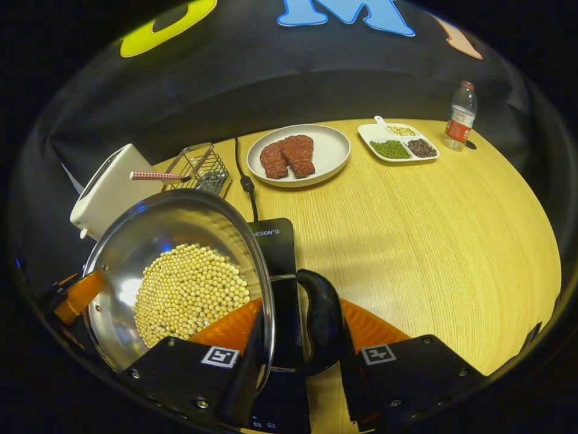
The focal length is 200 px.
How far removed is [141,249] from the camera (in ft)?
0.67

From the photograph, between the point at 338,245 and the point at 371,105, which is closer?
the point at 338,245

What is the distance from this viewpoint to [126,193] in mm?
297

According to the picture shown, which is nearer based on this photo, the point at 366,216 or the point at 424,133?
the point at 366,216

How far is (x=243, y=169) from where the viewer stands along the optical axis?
41.2cm

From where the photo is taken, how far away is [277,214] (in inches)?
12.67

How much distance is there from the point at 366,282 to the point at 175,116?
0.62 meters

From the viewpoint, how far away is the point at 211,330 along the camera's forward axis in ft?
0.28

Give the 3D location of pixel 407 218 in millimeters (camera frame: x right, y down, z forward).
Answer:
(181, -2, 265)

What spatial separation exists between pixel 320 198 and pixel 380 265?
15.4cm

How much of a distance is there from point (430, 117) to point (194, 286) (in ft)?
2.42

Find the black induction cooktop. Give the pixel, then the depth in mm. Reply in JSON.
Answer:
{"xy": [271, 241], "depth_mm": 243}

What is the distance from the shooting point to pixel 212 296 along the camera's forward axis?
0.567 feet

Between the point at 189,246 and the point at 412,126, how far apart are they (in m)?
0.61

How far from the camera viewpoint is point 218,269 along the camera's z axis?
190mm

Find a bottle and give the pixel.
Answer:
(460,117)

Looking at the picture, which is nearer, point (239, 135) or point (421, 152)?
point (421, 152)

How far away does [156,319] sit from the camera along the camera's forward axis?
0.16 metres

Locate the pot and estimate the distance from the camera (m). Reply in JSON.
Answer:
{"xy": [150, 241], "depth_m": 0.209}

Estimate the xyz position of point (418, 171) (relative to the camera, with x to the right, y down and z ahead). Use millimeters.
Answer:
(249, -107, 320)
